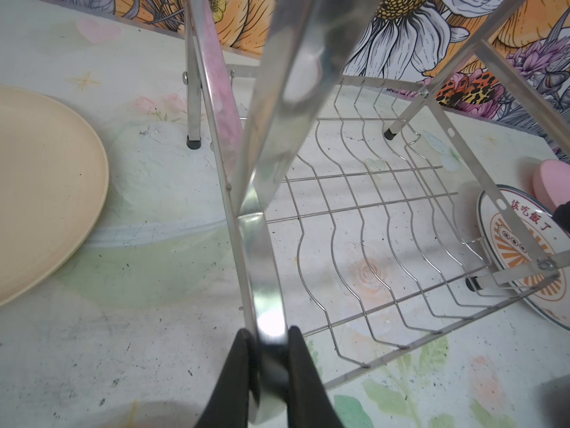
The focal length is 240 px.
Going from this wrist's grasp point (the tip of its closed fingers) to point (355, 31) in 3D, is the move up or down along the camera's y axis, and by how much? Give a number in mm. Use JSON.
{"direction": "up", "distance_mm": 79}

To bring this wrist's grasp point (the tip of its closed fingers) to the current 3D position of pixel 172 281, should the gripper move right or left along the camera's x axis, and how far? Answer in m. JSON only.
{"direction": "left", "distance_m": 0.091}

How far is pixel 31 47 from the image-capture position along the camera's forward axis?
0.255 metres

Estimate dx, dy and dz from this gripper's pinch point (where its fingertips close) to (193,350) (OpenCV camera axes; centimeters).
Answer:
(-6.6, 5.4, 9.5)

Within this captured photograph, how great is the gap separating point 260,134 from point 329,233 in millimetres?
228

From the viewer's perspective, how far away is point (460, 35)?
42.5cm

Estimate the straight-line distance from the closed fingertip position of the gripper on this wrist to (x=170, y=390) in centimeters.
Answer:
13.4

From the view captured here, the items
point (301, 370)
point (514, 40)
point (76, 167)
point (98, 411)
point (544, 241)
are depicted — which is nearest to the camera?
point (301, 370)

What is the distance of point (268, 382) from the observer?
77 millimetres

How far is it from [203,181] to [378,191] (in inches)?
8.85

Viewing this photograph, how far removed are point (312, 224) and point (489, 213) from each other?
297 millimetres

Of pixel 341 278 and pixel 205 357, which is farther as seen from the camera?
pixel 341 278

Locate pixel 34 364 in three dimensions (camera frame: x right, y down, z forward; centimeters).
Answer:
(-17.1, 9.6, 15.6)

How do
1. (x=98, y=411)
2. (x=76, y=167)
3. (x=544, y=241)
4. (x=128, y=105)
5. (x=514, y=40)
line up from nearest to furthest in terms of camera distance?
(x=98, y=411) < (x=76, y=167) < (x=128, y=105) < (x=544, y=241) < (x=514, y=40)

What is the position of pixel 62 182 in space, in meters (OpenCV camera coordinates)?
(-0.202, -0.027, 0.204)

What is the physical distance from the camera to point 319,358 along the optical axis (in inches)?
8.70

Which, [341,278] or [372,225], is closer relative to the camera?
[341,278]

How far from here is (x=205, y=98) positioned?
11.2cm

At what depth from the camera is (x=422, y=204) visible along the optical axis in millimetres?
352

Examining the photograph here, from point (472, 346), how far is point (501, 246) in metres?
0.159

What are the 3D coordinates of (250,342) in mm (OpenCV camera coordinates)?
(-12, 39, 80)

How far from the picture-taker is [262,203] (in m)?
0.083

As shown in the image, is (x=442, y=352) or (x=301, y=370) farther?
(x=442, y=352)

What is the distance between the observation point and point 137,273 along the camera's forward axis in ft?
0.652

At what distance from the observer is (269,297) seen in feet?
0.264

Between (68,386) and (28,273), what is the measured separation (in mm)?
84

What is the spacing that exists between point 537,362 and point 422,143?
305 mm
